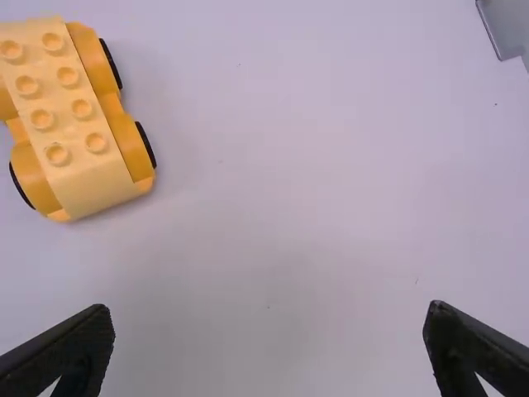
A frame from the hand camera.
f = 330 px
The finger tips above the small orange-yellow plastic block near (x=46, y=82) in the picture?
No.
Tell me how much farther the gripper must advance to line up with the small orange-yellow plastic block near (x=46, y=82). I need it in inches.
3.0 inches.
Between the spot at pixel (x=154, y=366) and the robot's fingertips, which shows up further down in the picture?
The spot at pixel (x=154, y=366).
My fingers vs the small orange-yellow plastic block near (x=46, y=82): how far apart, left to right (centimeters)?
9.5 centimeters left.
